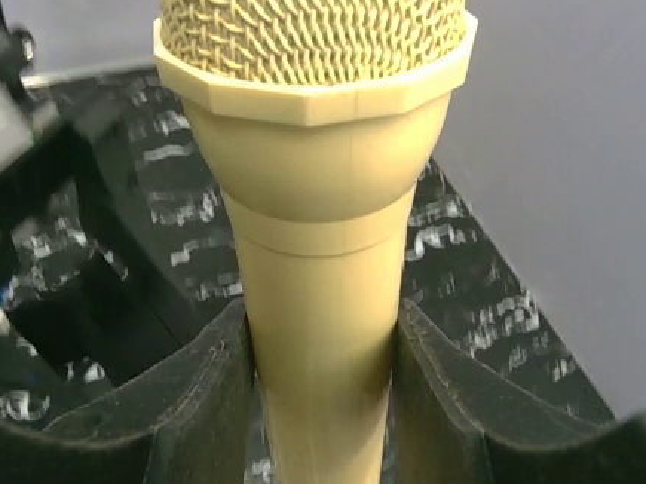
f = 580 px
(1) How far off is pixel [431, 260] from whoever took this picture (centimeters)? No need to be exact. Leave out the unit.
Solution: 73
(2) How far off is pixel [372, 331] from whoever took this picture (centimeters)? No need to be exact. Leave out the unit.
Solution: 12
(3) How far off is pixel [14, 351] from whoever took this picture (centimeters)? No need to be exact. Leave out the unit.
Solution: 24
